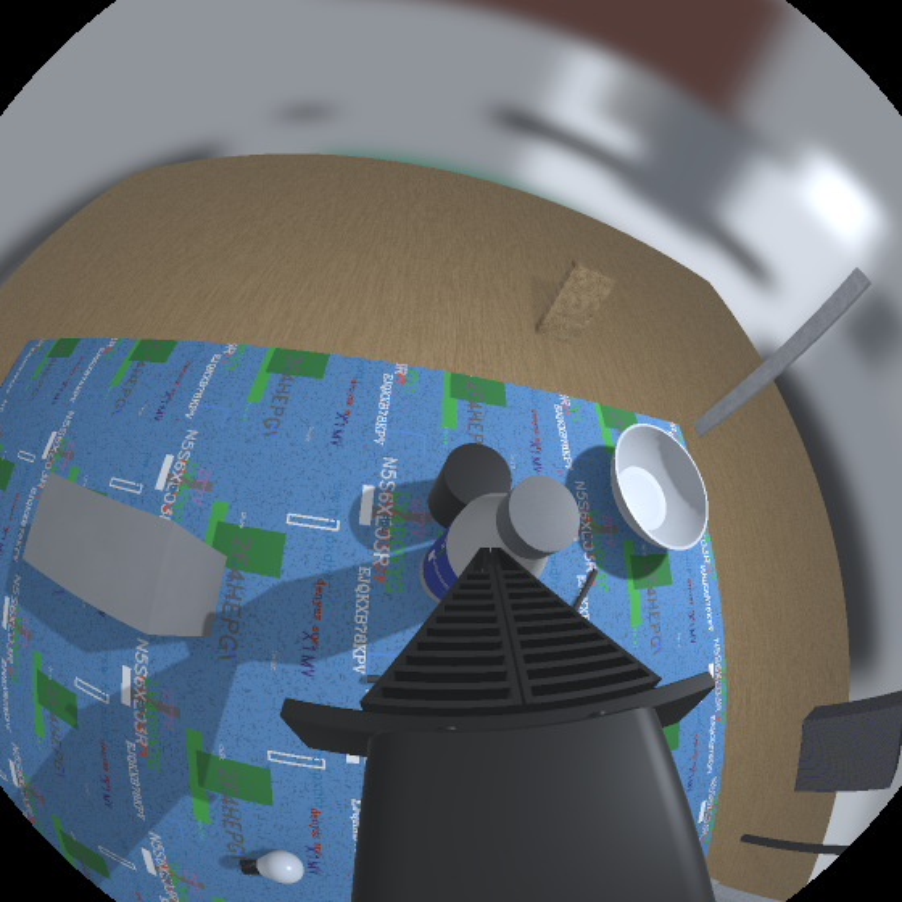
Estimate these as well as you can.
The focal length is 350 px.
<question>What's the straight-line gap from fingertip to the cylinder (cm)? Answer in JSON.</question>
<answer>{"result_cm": 8.8}</answer>
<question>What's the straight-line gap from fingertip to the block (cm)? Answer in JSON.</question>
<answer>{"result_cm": 17.8}</answer>
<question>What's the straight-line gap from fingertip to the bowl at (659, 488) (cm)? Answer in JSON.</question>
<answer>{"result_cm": 28.2}</answer>
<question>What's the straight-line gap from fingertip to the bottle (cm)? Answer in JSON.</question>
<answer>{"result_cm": 2.3}</answer>
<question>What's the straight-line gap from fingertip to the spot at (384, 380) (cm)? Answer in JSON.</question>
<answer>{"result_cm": 21.6}</answer>
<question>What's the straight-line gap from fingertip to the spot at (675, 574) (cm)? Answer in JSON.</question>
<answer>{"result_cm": 27.1}</answer>
